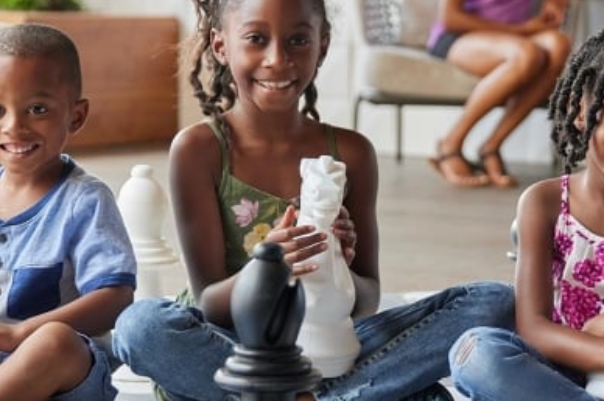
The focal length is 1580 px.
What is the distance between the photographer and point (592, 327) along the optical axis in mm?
2043

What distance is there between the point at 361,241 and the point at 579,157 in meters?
0.34

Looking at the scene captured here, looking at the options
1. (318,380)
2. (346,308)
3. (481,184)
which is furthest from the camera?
(481,184)

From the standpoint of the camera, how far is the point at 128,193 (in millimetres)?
2892

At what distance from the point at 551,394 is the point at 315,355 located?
1.05ft

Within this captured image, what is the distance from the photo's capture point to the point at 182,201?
228 centimetres

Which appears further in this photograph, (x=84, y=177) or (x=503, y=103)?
(x=503, y=103)

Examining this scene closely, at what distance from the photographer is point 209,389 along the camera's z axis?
2182 mm

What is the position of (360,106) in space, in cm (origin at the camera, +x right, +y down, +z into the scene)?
(26, -42, 702)

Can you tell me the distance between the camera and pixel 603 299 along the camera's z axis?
2.20 meters

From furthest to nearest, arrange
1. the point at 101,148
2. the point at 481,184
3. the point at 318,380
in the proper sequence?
the point at 101,148 → the point at 481,184 → the point at 318,380

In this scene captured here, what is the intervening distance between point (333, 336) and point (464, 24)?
393 centimetres

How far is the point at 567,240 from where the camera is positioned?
2.21m

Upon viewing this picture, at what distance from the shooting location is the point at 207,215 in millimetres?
2276

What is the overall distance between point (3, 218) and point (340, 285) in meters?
0.52

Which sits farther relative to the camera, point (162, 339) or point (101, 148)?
point (101, 148)

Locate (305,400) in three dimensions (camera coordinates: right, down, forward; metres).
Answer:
(0.01, 0.28, 2.22)

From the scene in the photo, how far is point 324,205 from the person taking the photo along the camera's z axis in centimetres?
207

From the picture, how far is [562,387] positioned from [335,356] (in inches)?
12.2

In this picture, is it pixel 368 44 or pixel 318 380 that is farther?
pixel 368 44

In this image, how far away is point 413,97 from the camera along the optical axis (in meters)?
6.09

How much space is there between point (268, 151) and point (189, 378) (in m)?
0.37

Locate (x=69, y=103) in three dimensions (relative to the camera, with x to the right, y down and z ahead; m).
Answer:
(-0.33, -0.14, 2.26)
